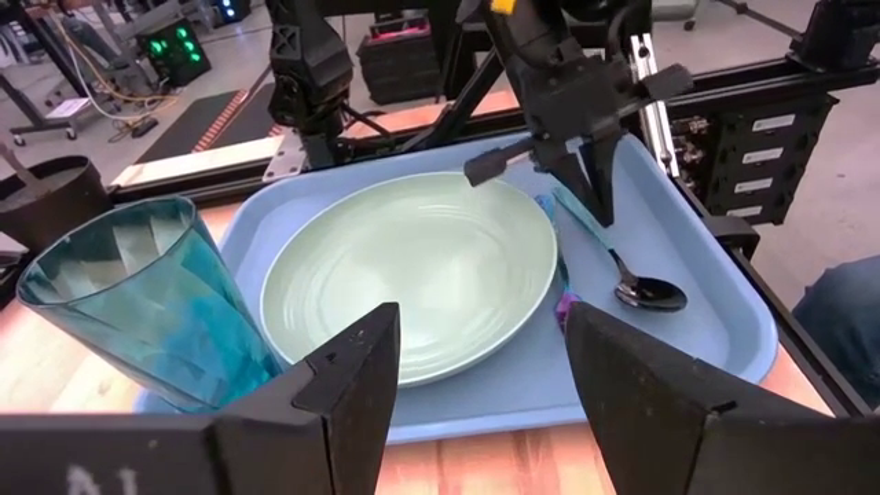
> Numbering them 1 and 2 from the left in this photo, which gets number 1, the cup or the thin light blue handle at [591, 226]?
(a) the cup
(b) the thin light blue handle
(a) the cup
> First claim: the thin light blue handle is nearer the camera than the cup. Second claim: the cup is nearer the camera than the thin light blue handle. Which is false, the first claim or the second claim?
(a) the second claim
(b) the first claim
(b) the first claim
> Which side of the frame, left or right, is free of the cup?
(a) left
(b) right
(b) right
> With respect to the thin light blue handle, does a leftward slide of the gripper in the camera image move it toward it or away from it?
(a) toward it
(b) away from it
(b) away from it
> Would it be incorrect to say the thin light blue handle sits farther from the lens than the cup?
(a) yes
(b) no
(b) no
